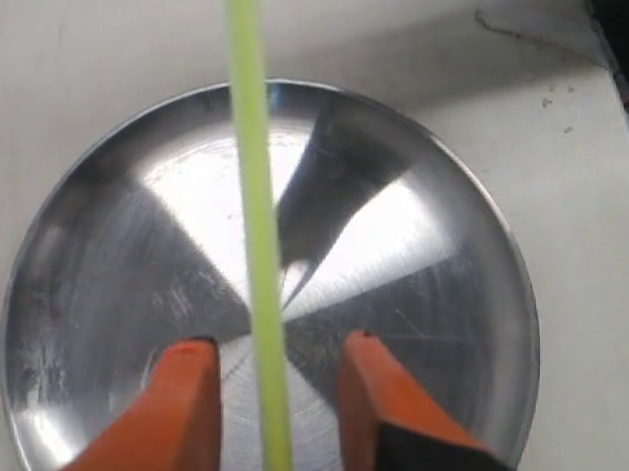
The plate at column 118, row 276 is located 0.23 m from the end effector's fingertips.
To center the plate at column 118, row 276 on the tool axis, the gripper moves 0.08 m left and 0.08 m down.
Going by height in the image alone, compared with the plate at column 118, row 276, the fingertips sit lower.
